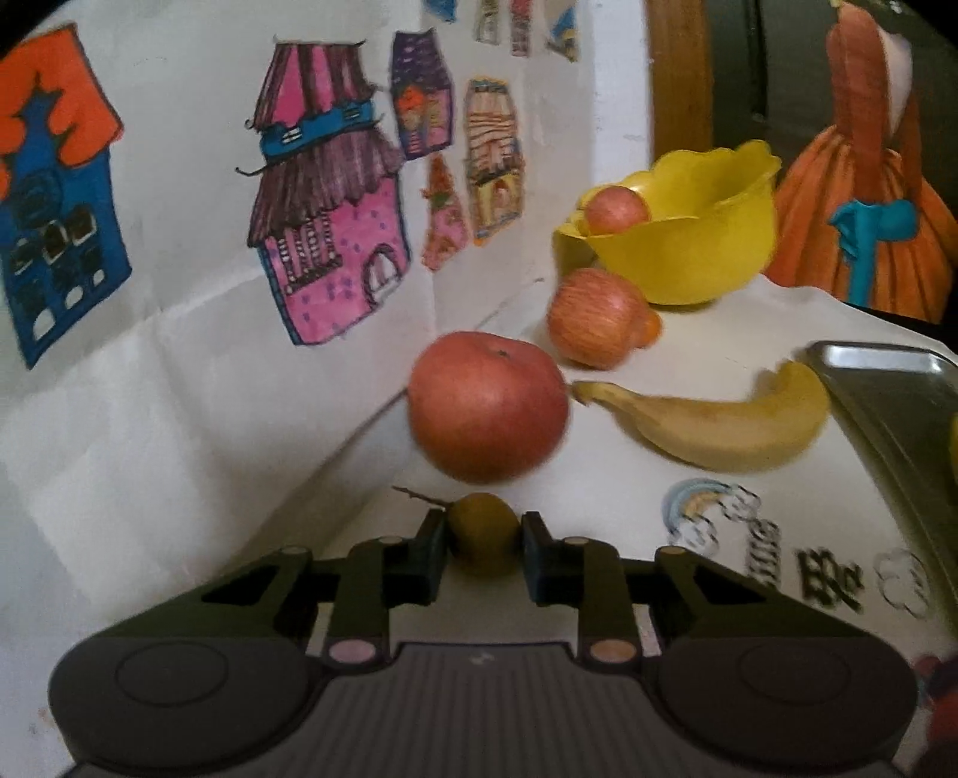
versus the yellow bowl near (706,241), the reddish apple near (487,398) in camera depth: closer
To be in the horizontal centre of the wrist-camera image, the yellow bowl near (706,241) would need to be nudged to the left.
If the yellow bowl near (706,241) were picked up and set down at the reddish apple, it would have traveled across the image to the left.
